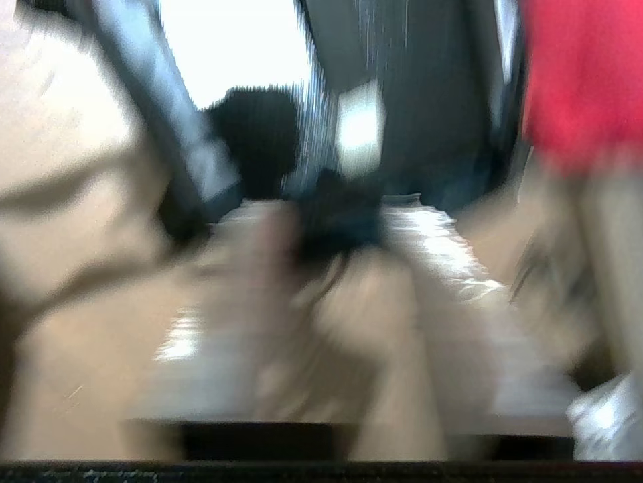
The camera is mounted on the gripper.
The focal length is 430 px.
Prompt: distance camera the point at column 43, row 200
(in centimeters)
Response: The camera is 38.3 cm from the point at column 43, row 200.

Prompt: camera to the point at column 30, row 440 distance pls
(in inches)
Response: Maybe 17.8 in.

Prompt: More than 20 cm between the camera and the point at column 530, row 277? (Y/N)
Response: Y

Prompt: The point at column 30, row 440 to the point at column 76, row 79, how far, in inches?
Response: I'd say 15.1 in.

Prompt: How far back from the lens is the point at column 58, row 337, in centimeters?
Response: It's roughly 42.3 cm from the lens.

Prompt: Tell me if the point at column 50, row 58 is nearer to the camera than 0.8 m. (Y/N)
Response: Y

